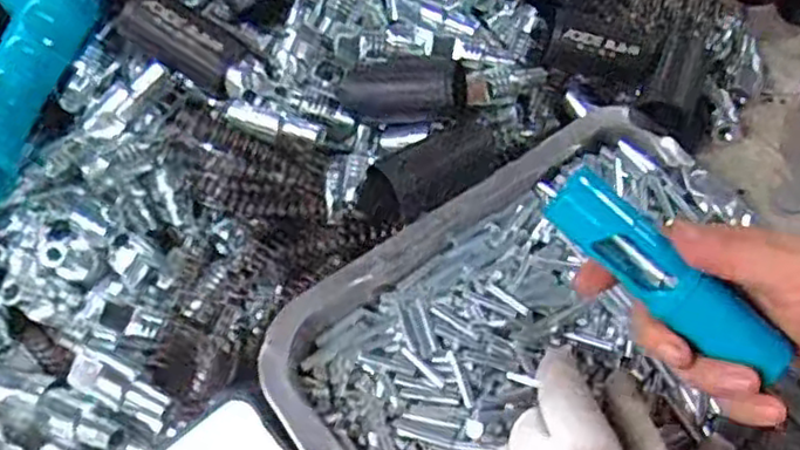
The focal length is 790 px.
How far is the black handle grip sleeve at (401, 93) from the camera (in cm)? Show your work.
Opposite edges: (336, 95), (466, 85)
True size ≈ 7.2 cm
Size in pixels = √((466 − 336)² + (95 − 85)²) = 130 px
Distance from the camera = focal length × true size ÷ size in pixels = 790 × 7.2 ÷ 130 = 43.8 cm
